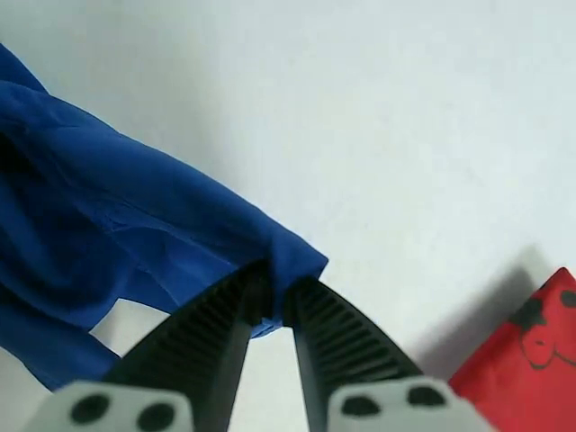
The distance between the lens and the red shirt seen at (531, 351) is 23.5 centimetres.
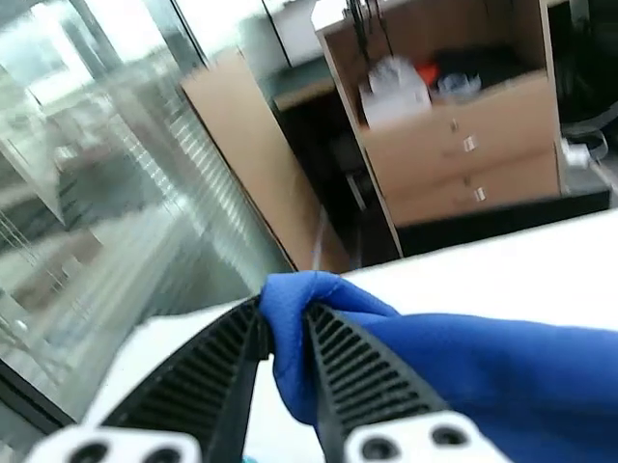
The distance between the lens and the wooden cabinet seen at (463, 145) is 137.7 centimetres.
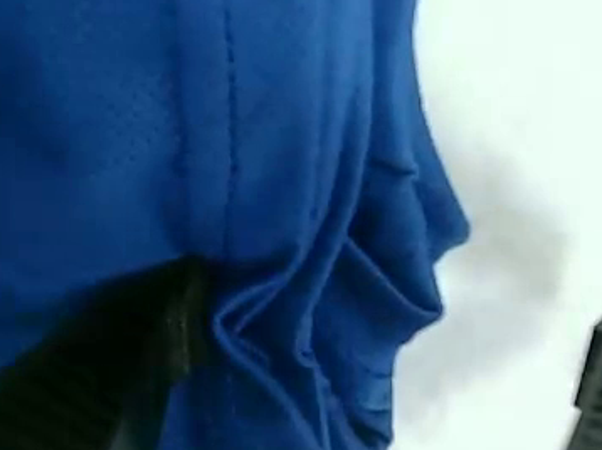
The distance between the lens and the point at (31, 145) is 9.6 centimetres.
